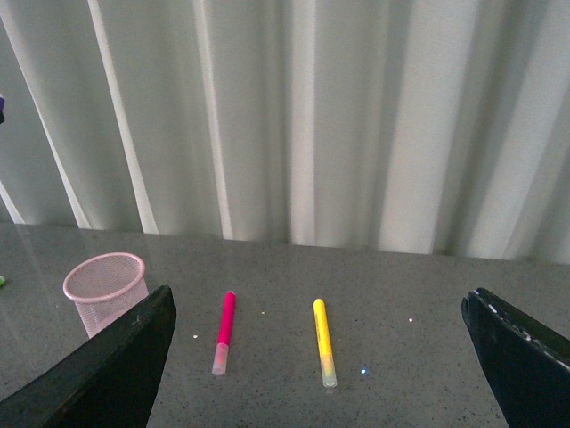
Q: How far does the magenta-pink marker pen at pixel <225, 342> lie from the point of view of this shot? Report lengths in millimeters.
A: About 447 millimeters
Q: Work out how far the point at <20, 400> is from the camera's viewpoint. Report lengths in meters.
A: About 0.061 meters
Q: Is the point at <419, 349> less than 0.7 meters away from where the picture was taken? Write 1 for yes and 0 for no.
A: 1
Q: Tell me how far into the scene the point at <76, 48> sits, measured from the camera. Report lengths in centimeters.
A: About 56.8 centimeters
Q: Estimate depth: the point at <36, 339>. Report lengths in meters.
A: About 0.468 meters
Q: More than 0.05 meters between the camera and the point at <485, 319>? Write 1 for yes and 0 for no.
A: 1
